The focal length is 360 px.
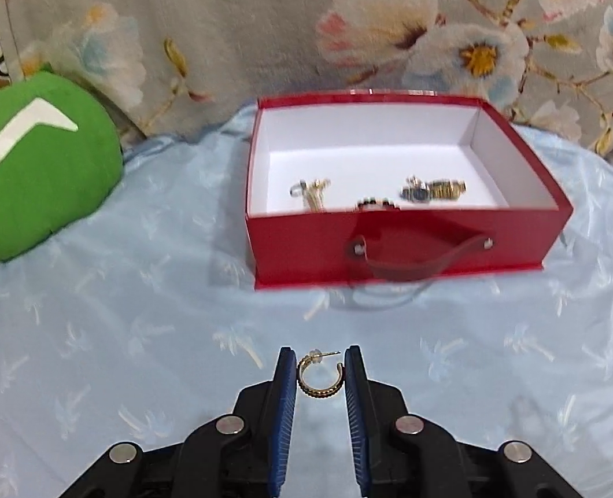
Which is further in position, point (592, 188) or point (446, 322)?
point (592, 188)

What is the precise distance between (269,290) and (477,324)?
7.99 inches

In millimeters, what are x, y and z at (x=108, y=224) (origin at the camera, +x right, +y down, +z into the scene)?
(-263, -34, 421)

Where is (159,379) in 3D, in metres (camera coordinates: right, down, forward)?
(-0.125, 0.109, 0.268)

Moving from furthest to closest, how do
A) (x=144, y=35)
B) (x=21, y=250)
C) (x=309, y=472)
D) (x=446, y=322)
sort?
1. (x=144, y=35)
2. (x=21, y=250)
3. (x=446, y=322)
4. (x=309, y=472)

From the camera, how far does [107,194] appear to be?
0.493 metres

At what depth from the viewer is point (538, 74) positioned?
467 mm

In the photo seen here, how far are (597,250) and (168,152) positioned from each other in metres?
0.655

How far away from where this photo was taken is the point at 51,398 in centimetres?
24.3

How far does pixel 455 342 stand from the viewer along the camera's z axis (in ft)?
0.947

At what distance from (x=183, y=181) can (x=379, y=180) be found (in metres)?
0.267

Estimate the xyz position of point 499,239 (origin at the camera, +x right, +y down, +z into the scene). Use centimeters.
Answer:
(19.2, -1.1, 31.8)

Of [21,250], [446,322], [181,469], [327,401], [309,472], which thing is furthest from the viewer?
[21,250]

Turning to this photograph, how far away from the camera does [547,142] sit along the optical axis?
1.743 ft

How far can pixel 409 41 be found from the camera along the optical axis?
0.458 m

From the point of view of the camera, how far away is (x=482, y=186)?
445 millimetres

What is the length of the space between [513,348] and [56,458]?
0.412 meters

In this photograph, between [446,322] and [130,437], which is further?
[446,322]

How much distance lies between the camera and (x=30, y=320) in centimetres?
30.8

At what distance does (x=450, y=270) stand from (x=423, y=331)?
85mm

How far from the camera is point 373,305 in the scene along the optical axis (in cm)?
32.6

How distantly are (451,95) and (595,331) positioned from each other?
14.35 inches

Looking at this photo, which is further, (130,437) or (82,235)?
(82,235)
